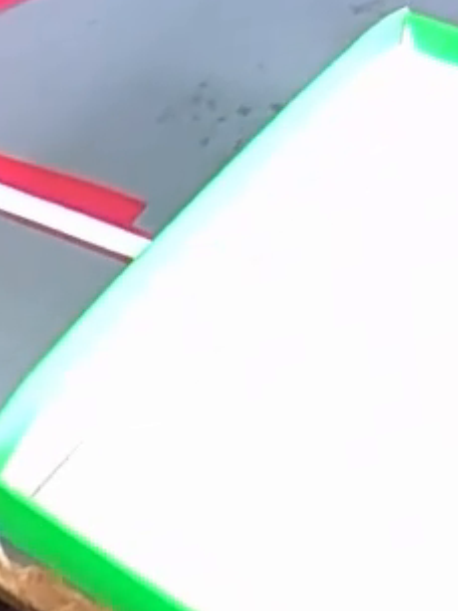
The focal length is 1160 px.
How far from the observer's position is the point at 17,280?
16.30 inches

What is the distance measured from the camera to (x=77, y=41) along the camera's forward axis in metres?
0.521

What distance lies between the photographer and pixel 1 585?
1.119 feet

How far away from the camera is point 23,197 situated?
440 mm

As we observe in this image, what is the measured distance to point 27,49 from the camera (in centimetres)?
51.5

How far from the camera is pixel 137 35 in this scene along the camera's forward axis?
539 millimetres
